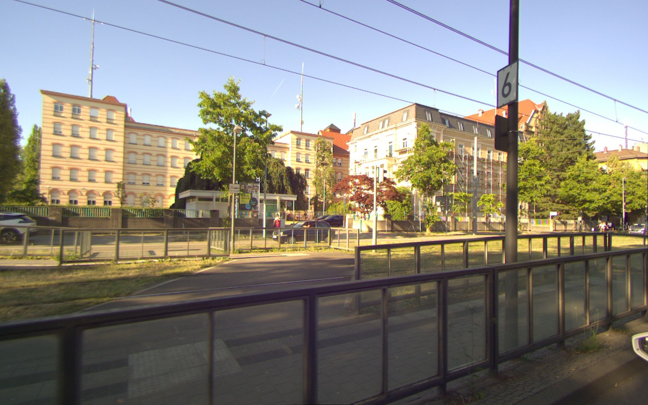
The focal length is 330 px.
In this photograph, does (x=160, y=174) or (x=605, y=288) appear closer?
(x=605, y=288)

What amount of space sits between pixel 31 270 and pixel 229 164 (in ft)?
51.1

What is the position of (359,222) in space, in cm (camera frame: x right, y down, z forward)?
(345, 176, 3502)

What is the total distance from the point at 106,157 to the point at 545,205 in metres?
82.5

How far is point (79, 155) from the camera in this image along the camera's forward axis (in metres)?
61.9

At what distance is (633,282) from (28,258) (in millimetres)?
13394

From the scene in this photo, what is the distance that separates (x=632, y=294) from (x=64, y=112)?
78746 mm

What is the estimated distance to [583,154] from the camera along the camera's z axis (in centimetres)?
5742

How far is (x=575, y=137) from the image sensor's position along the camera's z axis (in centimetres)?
5772

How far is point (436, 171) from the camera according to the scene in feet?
102

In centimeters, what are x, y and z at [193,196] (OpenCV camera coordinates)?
(-1165, -69, 2907)

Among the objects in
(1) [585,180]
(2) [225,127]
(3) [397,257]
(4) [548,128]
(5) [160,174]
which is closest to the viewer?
(3) [397,257]

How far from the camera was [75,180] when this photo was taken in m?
61.6

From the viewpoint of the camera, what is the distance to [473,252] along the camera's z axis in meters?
12.4

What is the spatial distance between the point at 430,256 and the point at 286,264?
5004 millimetres

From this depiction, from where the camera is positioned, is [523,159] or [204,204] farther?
[523,159]

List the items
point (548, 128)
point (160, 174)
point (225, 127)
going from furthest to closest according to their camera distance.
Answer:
1. point (160, 174)
2. point (548, 128)
3. point (225, 127)

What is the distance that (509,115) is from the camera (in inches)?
134

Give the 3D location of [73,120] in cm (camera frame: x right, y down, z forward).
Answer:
(-4689, -1498, 6156)

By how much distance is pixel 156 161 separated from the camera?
6969cm

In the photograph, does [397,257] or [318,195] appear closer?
[397,257]

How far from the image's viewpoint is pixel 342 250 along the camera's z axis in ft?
41.7

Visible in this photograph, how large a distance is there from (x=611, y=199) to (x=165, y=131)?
85342mm
